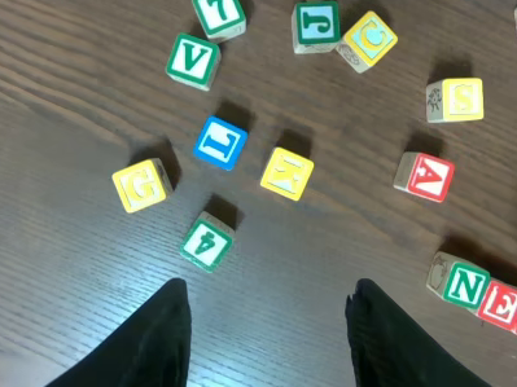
For the yellow cube at (287, 172), is its width over 4.9 cm? no
how far away is the yellow cube at (287, 172) from the camera in this shot roughly 29.9 cm
